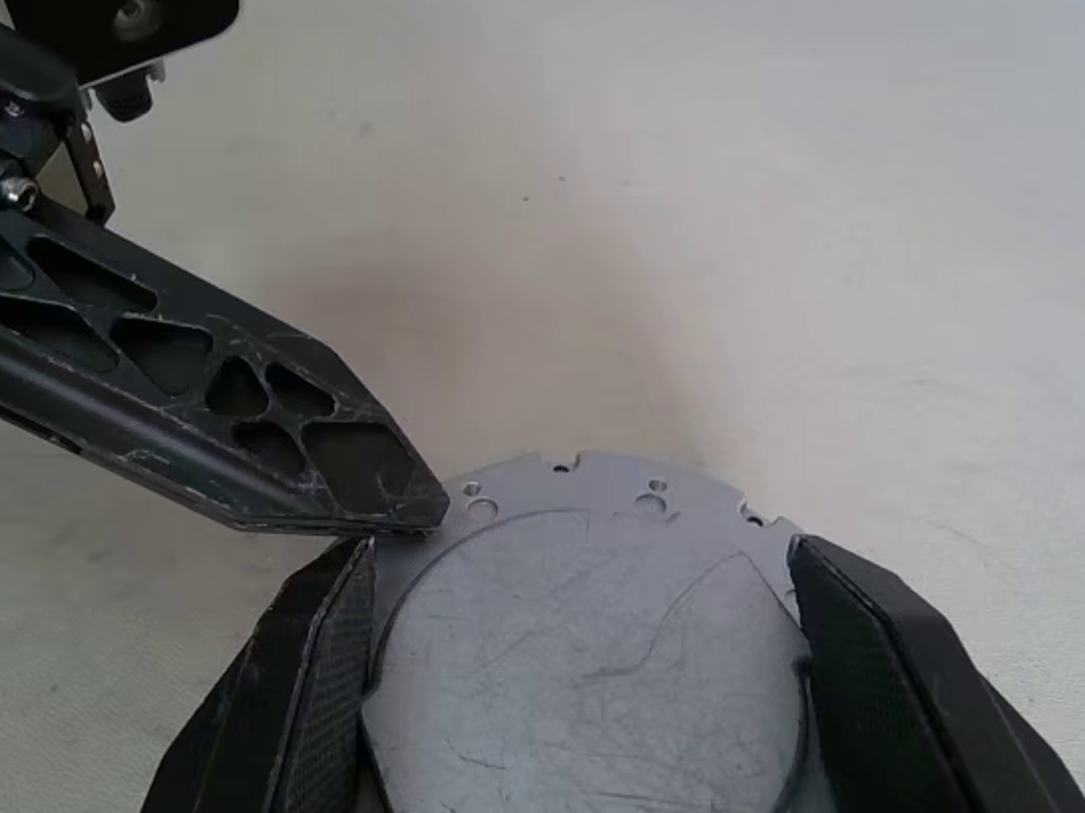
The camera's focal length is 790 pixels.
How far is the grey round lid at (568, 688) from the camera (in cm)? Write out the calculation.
True size ≈ 5.0 cm
Edges: (375, 688), (801, 688)
Size in the image = 801 − 375 = 426 px
Distance = focal length × true size ÷ size in the image = 790 × 5.0 ÷ 426 = 9.3 cm
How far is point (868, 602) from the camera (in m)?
0.085
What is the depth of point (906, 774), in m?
0.072
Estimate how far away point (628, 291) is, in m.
0.228
